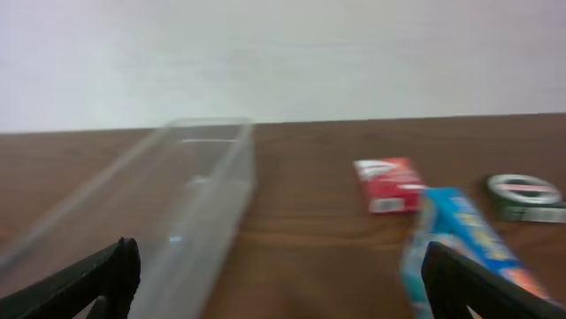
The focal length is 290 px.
The vertical direction in the picture that takes the blue packet to the red box located at 389,185 is up.
Along the camera's depth axis, the red box located at 389,185 relative to the blue packet is farther.
To reach the horizontal middle of the picture, the blue packet must slide left.
